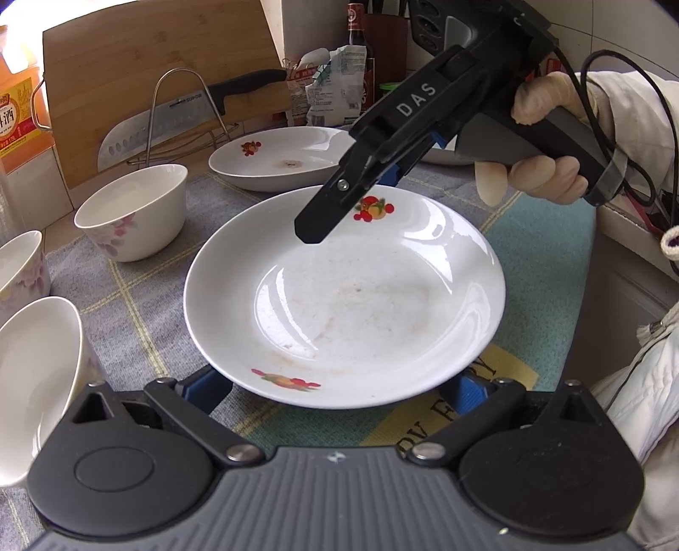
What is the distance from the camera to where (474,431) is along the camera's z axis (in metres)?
0.067

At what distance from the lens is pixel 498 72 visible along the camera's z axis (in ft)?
0.380

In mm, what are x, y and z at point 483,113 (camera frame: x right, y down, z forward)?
(79, -90, 138)

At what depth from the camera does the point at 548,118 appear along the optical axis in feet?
0.432

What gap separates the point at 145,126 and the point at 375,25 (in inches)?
18.17

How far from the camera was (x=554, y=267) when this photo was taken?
23.2 centimetres

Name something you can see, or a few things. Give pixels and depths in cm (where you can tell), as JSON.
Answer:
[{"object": "wire rack", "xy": [187, 115]}, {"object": "cutting board", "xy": [161, 72], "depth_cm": 30.8}]

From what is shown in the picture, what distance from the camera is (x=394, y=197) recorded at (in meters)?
0.218

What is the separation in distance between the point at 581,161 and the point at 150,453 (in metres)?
0.238

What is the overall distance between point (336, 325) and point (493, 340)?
10.1cm

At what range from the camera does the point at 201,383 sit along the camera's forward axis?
10.9 centimetres

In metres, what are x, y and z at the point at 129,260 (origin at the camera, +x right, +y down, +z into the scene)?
(-0.177, -0.020, 0.230)

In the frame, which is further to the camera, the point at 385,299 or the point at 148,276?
the point at 148,276

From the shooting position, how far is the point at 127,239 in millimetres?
210

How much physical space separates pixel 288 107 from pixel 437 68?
40.2 cm

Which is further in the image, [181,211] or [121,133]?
[121,133]

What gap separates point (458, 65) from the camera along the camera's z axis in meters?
0.109

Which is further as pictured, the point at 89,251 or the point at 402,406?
the point at 89,251
